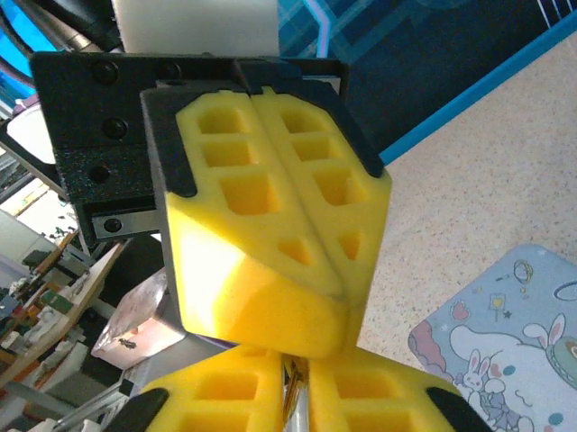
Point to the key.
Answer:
(295,402)

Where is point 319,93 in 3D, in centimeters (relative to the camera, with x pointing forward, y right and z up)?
(9.8, 0.8, 3.5)

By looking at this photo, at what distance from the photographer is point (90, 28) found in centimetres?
14.6

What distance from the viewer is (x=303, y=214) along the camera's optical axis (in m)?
0.068

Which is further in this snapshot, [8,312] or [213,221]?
[8,312]

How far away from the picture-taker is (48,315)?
1.802 meters

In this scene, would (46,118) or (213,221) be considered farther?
(46,118)

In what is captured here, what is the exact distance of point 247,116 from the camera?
84mm

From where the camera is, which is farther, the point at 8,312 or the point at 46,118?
the point at 8,312

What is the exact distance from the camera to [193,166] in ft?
0.228

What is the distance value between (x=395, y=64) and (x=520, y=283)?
0.507m

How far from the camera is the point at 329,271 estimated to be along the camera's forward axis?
0.061 metres

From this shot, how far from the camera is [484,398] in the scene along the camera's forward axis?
0.226m

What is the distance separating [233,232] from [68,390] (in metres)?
2.492

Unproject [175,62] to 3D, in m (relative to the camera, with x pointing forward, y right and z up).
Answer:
(0.099, -0.032, 0.044)

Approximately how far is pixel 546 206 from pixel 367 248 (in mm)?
403

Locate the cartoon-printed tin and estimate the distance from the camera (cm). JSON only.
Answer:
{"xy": [509, 337], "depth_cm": 24.0}

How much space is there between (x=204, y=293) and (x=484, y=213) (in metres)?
0.437

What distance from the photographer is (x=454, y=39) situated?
62.0 centimetres
